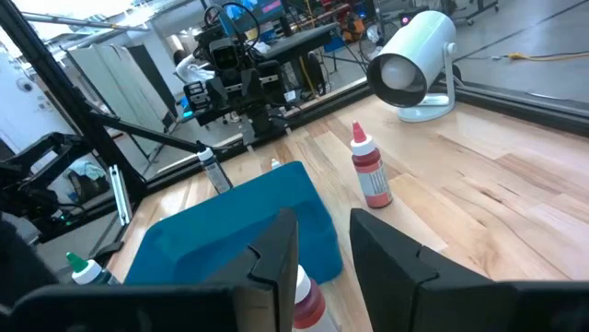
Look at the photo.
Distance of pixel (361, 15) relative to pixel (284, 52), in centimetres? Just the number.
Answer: 326.8
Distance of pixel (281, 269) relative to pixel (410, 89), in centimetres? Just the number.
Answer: 51.8
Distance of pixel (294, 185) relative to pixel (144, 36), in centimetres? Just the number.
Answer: 473.3
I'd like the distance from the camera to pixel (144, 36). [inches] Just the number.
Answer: 166.2
